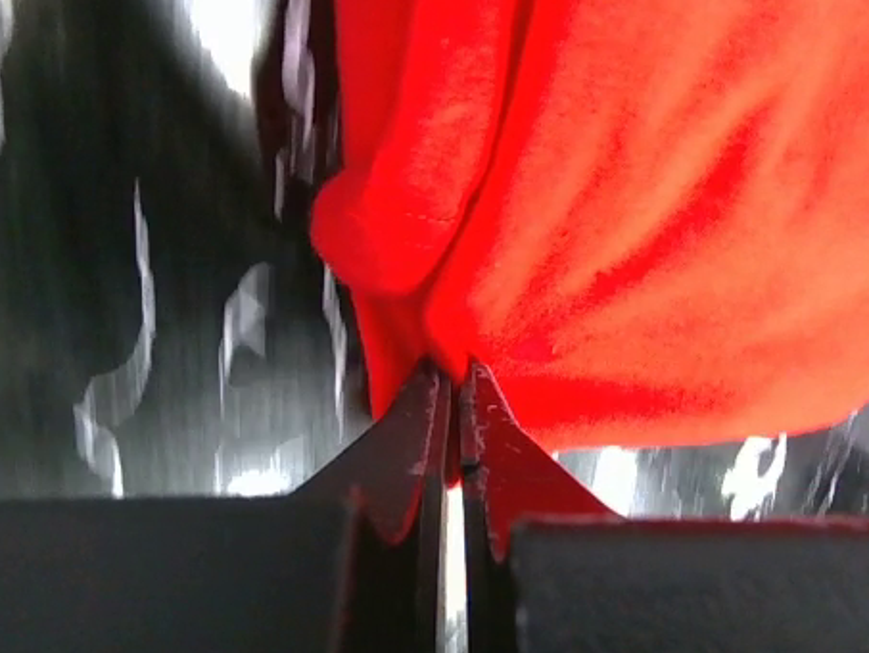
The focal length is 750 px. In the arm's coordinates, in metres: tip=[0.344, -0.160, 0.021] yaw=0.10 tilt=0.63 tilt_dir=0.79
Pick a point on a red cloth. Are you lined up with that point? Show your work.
Red cloth: pixel (714, 93)
Where the gripper would land if lowered straight down: (430, 352)
Offset right in the image ≈ 0.052 m
Offset up in the image ≈ 0.053 m
Image right, in the arm's axes = (cos(yaw), sin(yaw)) = (cos(0.10), sin(0.10)) = (0.995, 0.100)
Image up, in the arm's axes = (-sin(yaw), cos(yaw)) = (-0.100, 0.995)
Move = offset right × image right + offset up × image up = 0.052 × (0.995, 0.100) + 0.053 × (-0.100, 0.995) = (0.046, 0.058) m
Goal = tip + move = (0.344, -0.160) + (0.046, 0.058) = (0.390, -0.102) m
Length of the move = √(0.046² + 0.058²) = 0.074 m
Lined up (within 0.02 m)? 0.074 ≥ 0.02, so no
